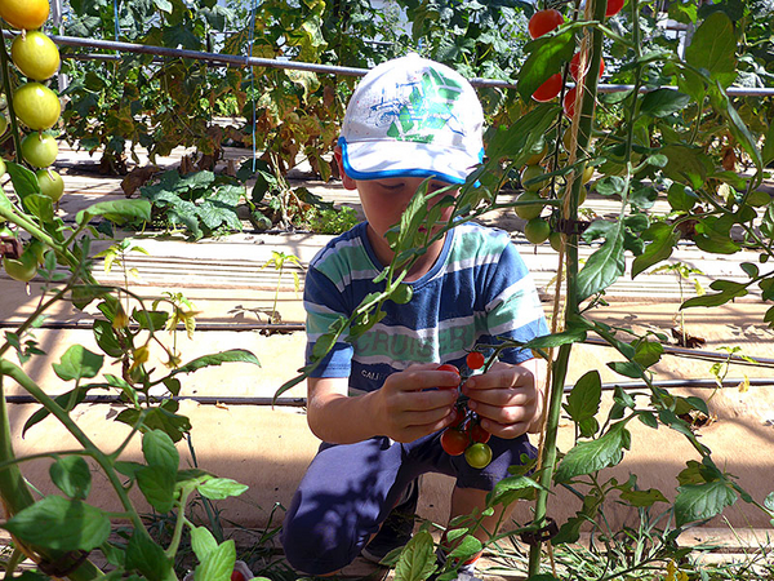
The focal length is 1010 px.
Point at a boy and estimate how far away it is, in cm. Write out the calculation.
Pixel: (414, 333)
Edge pixels: (379, 558), (434, 62)
Size in the image = √((434 - 379)² + (558 - 62)²) = 499 px
True size ≈ 62.8 cm
Distance = focal length × true size / size in the image = 1010 × 62.8 / 499 = 127.1 cm
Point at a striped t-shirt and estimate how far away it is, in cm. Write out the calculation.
Pixel: (434, 310)
Edge pixels: (307, 320), (534, 292)
Size in the image = √((534 - 307)² + (320 - 292)²) = 229 px
True size ≈ 30.2 cm
Distance = focal length × true size / size in the image = 1010 × 30.2 / 229 = 133.2 cm
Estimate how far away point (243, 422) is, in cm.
163.3
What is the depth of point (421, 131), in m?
1.21
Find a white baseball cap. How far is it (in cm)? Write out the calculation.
Pixel: (412, 123)
Edge pixels: (342, 129), (483, 118)
Size in the image = √((483 - 342)² + (129 - 118)²) = 141 px
True size ≈ 17.1 cm
Distance = focal length × true size / size in the image = 1010 × 17.1 / 141 = 122.5 cm
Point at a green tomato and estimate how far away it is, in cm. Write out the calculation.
Pixel: (35, 54)
Edge pixels: (17, 36), (54, 72)
Size in the image = √((54 - 17)² + (72 - 36)²) = 52 px
True size ≈ 4.0 cm
Distance = focal length × true size / size in the image = 1010 × 4.0 / 52 = 77.7 cm
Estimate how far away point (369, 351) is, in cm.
135.8
